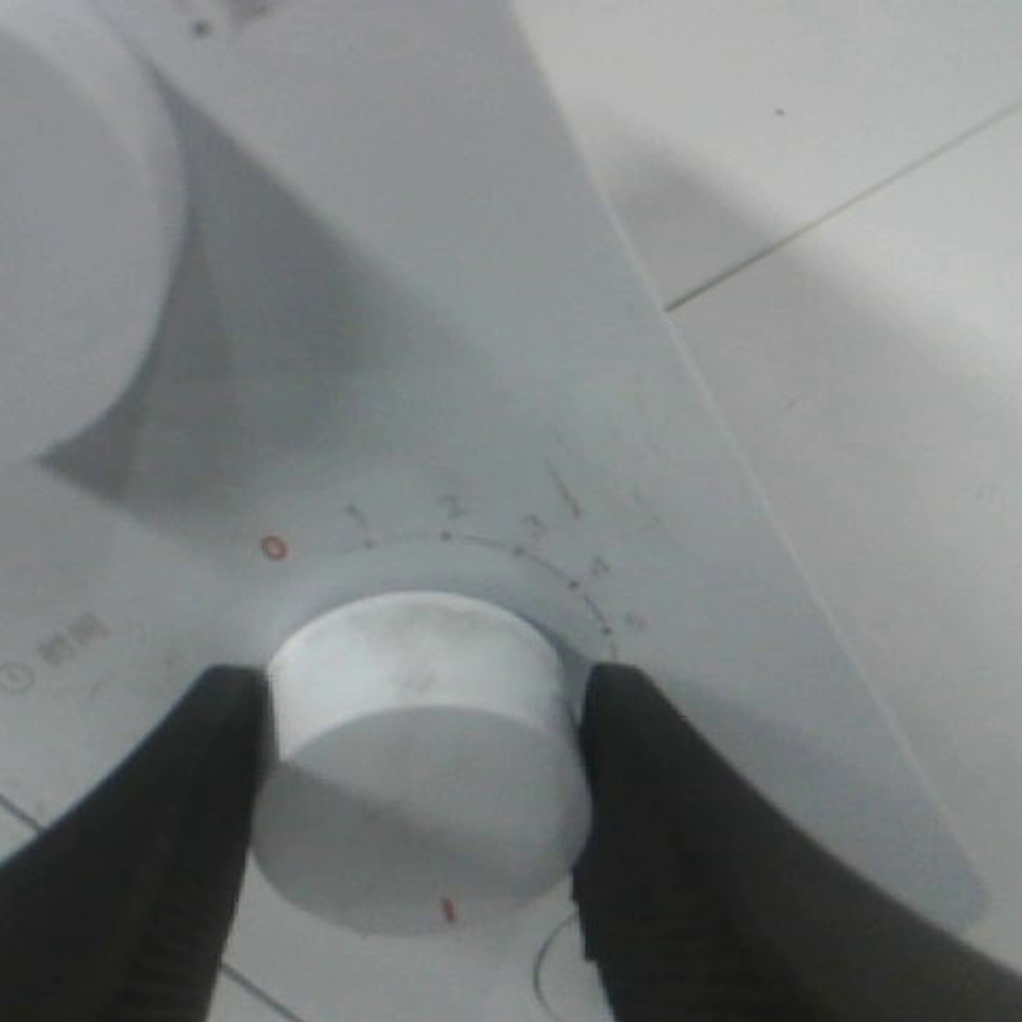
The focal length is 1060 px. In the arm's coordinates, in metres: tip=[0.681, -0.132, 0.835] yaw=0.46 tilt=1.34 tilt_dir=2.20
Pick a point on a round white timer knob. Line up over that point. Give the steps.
Round white timer knob: at (424, 797)
Where the gripper would land: (415, 750)
Error right in the picture: about 0.005 m
Error up in the picture: about -0.013 m
Picture right, in the arm's axes = (cos(yaw), sin(yaw)) = (cos(0.46), sin(0.46)) = (0.896, 0.444)
Picture up, in the arm's axes = (-sin(yaw), cos(yaw)) = (-0.444, 0.896)
Move = error right * picture right + error up * picture up = 0.005 * (0.896, 0.444) + (-0.013) * (-0.444, 0.896) = (0.010, -0.009) m
New position = tip + move = (0.681, -0.132) + (0.010, -0.009) = (0.691, -0.141) m
Distance to move = sqrt(0.010^2 + (-0.009)^2) = 0.013 m
Lined up before the move (within 0.02 m)? 0.013 < 0.02, so yes
